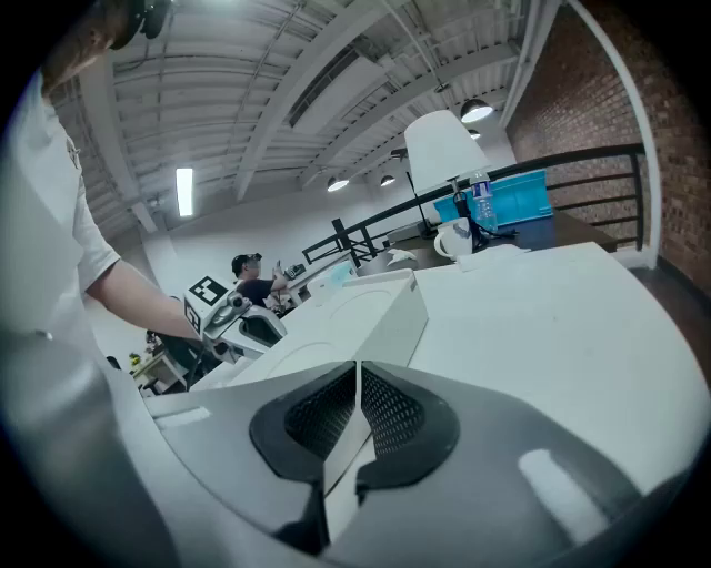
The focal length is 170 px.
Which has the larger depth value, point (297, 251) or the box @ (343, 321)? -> Looks like point (297, 251).
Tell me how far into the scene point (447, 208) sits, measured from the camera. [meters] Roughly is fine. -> Approximately 0.58 m.
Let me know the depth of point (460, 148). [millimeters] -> I'd estimate 332 mm.
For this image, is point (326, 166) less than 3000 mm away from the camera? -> no
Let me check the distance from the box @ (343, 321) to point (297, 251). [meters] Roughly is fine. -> Approximately 4.40 m.
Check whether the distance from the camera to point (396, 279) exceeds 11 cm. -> yes
